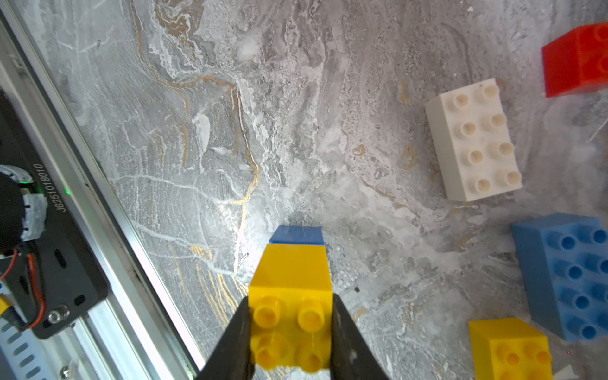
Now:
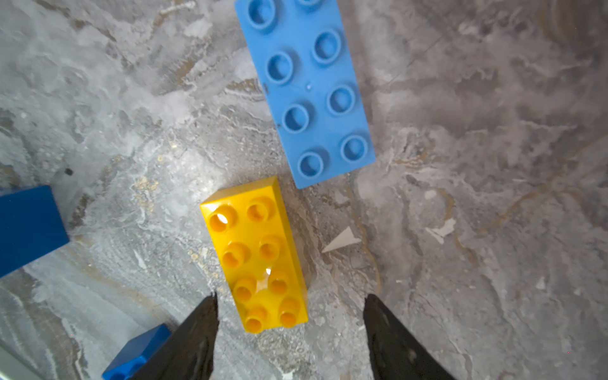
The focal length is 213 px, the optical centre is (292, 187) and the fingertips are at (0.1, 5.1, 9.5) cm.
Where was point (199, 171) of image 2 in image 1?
[457, 304]
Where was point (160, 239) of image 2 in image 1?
[411, 350]
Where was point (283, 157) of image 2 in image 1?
[523, 306]
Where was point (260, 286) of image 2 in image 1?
out of view
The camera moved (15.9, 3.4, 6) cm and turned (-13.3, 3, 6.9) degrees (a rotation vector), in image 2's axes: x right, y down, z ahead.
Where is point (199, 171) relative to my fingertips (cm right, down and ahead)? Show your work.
Same point in image 1: (457, 304)
Lens distortion: small
With the camera's turn undone = (457, 304) rotated by (13.3, -3, -6.9) degrees = (436, 226)
Shift in x = 436 - 199 = 237 px
Pixels from centre = 436 - 292 = 144 px
Depth = (focal length * move right - pixels from centre * move ahead) / shift = (213 * 15.9 - 144 * 6) / 237 = (3386.7 - 864) / 237 = 2522.7 / 237 = 10.6 cm
Right of the camera = (x - centre x) * depth / focal length = (199 - 292) * 10.6 / 213 = -4.6 cm
Down from the camera = (y - centre y) * depth / focal length = (171 - 187) * 10.6 / 213 = -0.8 cm
Offset = (right, down, depth) - fingertips = (-4.6, -0.8, 10.6) - (0.1, 5.1, 9.5) = (-4.7, -5.9, 1.1) cm
Between the fingers? no
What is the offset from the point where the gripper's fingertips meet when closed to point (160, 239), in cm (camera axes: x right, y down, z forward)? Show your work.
Same point in image 1: (411, 350)
Lens distortion: small
With the camera's turn undone = (411, 350) rotated by (13.3, -3, -6.9) degrees = (397, 268)
Shift in x = 397 - 160 = 237 px
Pixels from centre = 397 - 292 = 105 px
Depth = (focal length * move right - pixels from centre * move ahead) / shift = (213 * 15.9 - 105 * 6) / 237 = (3386.7 - 630) / 237 = 2756.7 / 237 = 11.6 cm
Right of the camera = (x - centre x) * depth / focal length = (160 - 292) * 11.6 / 213 = -7.2 cm
Down from the camera = (y - centre y) * depth / focal length = (239 - 187) * 11.6 / 213 = 2.8 cm
Offset = (right, down, depth) - fingertips = (-7.2, 2.8, 11.6) - (0.1, 5.1, 9.5) = (-7.3, -2.3, 2.1) cm
Between the fingers? no
